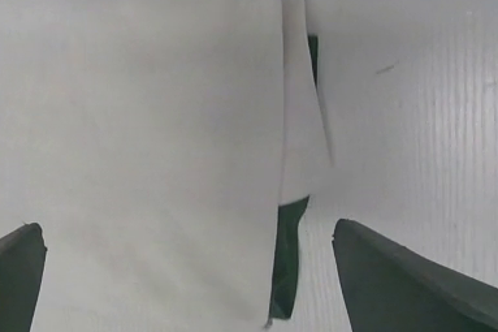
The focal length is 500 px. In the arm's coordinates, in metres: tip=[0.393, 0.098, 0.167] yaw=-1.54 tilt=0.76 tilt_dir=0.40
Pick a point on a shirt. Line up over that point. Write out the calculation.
Shirt: at (87, 103)
Going straight down, the gripper lands at: (279, 157)
Error right in the picture ≈ -0.124 m
Error up in the picture ≈ 0.030 m
Picture right, in the arm's axes = (cos(yaw), sin(yaw)) = (cos(-1.54), sin(-1.54)) = (0.031, -1.000)
Picture up, in the arm's axes = (-sin(yaw), cos(yaw)) = (1.000, 0.031)
Move = error right × picture right + error up × picture up = -0.124 × (0.031, -1.000) + 0.030 × (1.000, 0.031) = (0.026, 0.125) m
Goal = tip + move = (0.393, 0.098) + (0.026, 0.125) = (0.419, 0.223) m
Distance to move = √(0.026² + 0.125²) = 0.128 m
Lined up before moving (within 0.02 m)? 0.128 ≥ 0.02, so no
